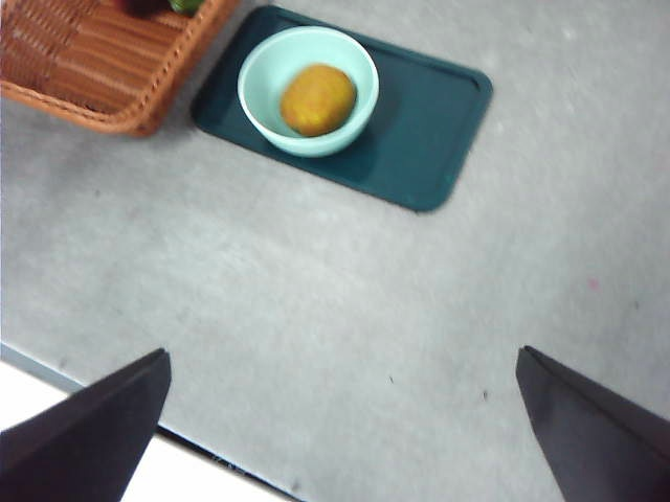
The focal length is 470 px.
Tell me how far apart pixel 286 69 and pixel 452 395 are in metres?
0.323

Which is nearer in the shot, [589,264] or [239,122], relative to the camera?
[589,264]

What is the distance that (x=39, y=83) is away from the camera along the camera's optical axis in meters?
0.477

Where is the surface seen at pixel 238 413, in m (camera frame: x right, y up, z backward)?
(-0.084, -0.131, -0.378)

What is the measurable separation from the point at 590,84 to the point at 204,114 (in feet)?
1.244

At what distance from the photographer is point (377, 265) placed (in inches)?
16.27

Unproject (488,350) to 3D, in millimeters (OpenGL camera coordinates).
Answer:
(118, -83, -386)

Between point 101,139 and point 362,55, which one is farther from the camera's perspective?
point 101,139

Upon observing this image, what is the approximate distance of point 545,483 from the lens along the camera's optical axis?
352 millimetres

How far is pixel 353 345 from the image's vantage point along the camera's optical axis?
0.392 m

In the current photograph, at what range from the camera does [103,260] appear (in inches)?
16.69

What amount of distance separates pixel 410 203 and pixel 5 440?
1.225ft

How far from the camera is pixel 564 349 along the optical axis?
0.383m

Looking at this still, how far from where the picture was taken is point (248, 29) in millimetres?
498

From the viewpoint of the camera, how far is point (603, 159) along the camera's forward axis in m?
0.436

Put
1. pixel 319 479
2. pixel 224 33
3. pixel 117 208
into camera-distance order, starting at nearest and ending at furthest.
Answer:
pixel 319 479 < pixel 117 208 < pixel 224 33

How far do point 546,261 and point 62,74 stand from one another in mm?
504
